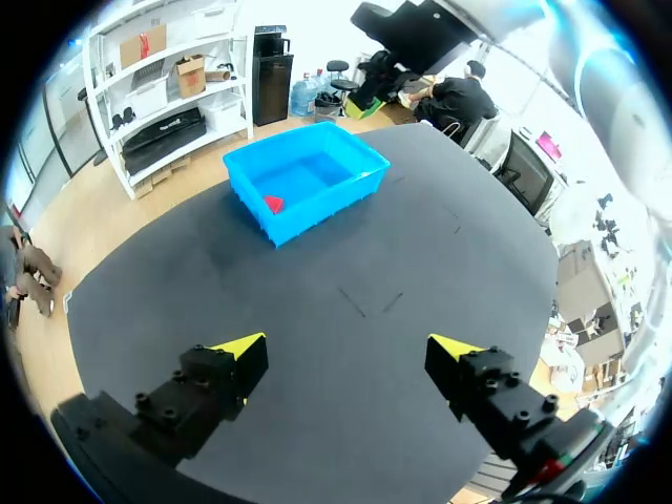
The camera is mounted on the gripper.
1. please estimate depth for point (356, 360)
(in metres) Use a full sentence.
Measured from the camera, point (356, 360) is 0.249 metres away.
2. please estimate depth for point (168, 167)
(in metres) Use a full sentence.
Measured from the camera, point (168, 167) is 1.163 metres away.
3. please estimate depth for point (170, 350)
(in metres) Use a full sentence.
Measured from the camera, point (170, 350) is 0.195 metres away.
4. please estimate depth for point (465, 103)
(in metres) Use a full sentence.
Measured from the camera, point (465, 103) is 1.286 metres away.
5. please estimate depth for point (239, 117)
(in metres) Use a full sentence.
Measured from the camera, point (239, 117) is 1.341 metres away.
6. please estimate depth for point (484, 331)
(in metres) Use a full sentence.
Measured from the camera, point (484, 331) is 0.301 metres away.
